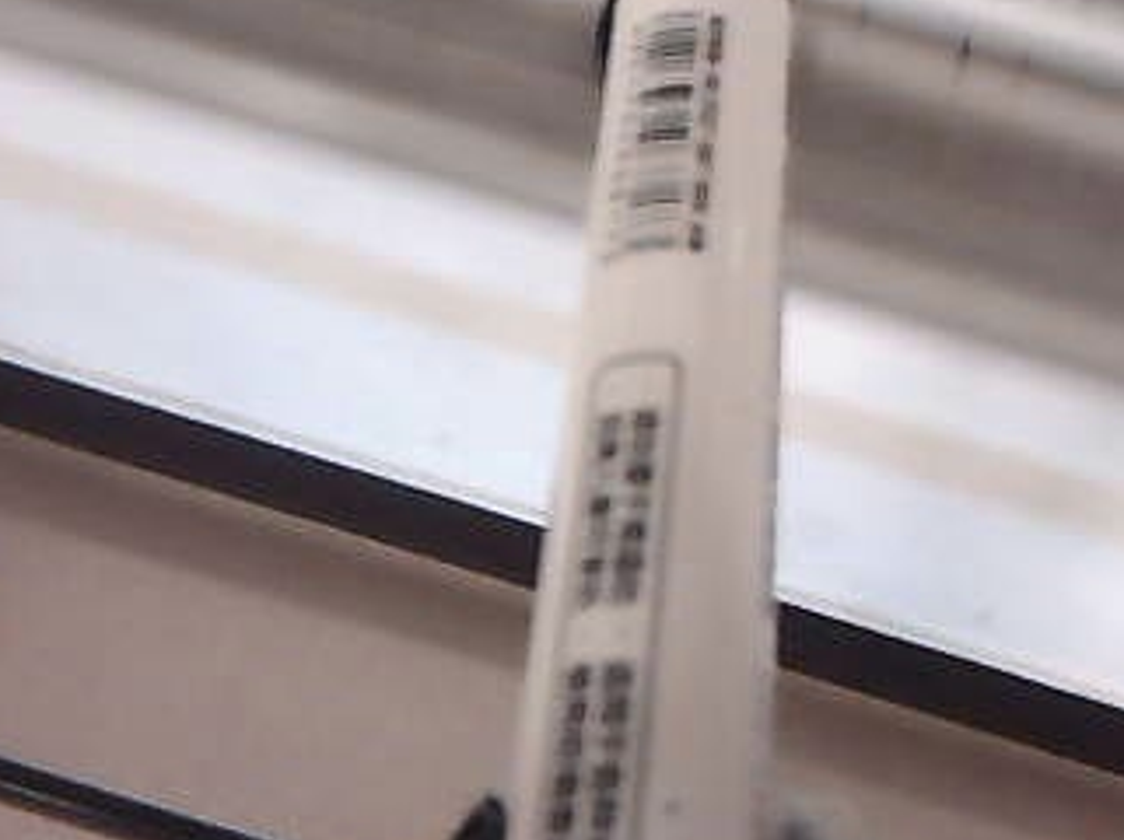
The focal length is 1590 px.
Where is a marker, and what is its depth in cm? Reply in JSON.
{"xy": [646, 736], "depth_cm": 9.2}
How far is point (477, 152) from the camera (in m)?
0.281
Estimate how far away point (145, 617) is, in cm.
120.8
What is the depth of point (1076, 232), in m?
0.296
